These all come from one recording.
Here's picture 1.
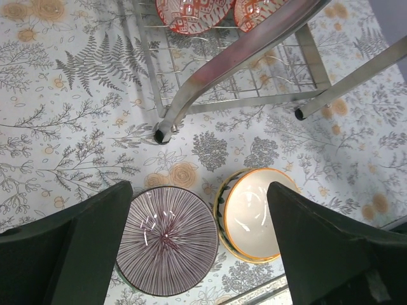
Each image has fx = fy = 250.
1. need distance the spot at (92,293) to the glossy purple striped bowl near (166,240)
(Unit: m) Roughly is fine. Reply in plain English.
Straight-line distance, the spot at (92,293) to the glossy purple striped bowl near (166,240): 0.21 m.
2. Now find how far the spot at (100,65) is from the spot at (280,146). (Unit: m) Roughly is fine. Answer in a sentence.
Taking depth into account, the spot at (280,146) and the spot at (100,65) are 0.31 m apart.
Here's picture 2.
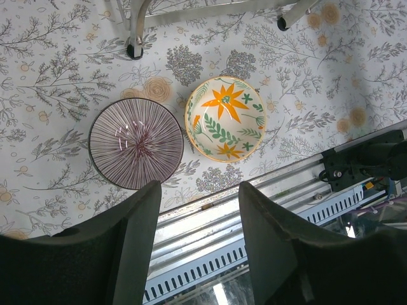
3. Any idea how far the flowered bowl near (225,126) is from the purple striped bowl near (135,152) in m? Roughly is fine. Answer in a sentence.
A string stretched from the flowered bowl near (225,126) to the purple striped bowl near (135,152) would measure 0.15 m.
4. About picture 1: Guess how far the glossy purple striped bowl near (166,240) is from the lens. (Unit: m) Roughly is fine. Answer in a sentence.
The distance from the camera to the glossy purple striped bowl near (166,240) comes out to 0.30 m.
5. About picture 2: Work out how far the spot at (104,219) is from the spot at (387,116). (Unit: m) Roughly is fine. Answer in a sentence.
From the spot at (104,219) to the spot at (387,116) it is 0.60 m.
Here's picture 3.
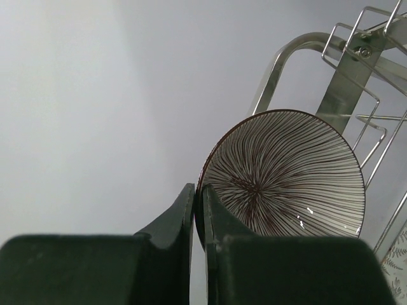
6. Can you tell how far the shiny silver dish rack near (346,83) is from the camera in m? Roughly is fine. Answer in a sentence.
The shiny silver dish rack near (346,83) appears at a camera distance of 0.20 m.
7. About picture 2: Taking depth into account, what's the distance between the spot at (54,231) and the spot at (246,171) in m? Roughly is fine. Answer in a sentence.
Taking depth into account, the spot at (54,231) and the spot at (246,171) are 0.30 m apart.
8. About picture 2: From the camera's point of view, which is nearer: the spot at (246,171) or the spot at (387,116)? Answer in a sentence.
Between the spot at (246,171) and the spot at (387,116), the one that comes first in depth is the spot at (246,171).
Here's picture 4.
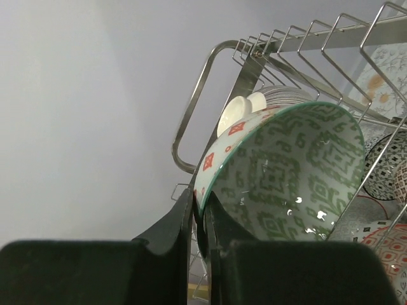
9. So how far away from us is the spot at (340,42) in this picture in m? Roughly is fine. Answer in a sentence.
Seen from the camera, the spot at (340,42) lies at a depth of 0.20 m.
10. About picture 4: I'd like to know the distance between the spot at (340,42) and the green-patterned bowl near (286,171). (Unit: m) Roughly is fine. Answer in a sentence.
A straight line from the spot at (340,42) to the green-patterned bowl near (286,171) would be 0.12 m long.
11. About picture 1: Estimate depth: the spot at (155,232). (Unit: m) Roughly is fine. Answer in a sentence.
The spot at (155,232) sits 0.30 m from the camera.
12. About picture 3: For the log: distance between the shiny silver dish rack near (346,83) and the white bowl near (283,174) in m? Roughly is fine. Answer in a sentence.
The shiny silver dish rack near (346,83) and the white bowl near (283,174) are 0.09 m apart.
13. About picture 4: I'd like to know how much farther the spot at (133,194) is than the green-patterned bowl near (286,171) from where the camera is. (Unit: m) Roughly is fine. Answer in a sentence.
The range offset of the spot at (133,194) beyond the green-patterned bowl near (286,171) is 0.46 m.
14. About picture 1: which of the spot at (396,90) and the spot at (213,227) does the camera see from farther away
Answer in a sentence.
Checking the spot at (396,90) against the spot at (213,227), the farther from the camera turns out to be the spot at (396,90).
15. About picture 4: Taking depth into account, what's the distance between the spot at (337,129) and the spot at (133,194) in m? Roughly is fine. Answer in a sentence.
The distance from the spot at (337,129) to the spot at (133,194) is 0.57 m.
